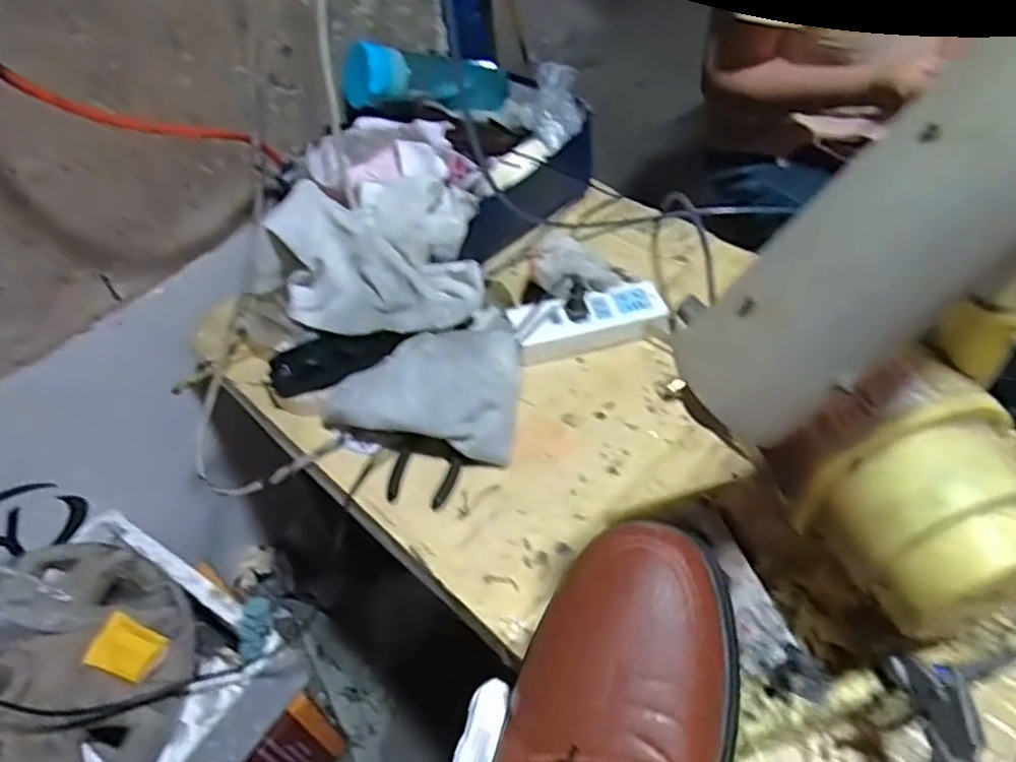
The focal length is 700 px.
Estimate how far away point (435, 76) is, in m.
0.79
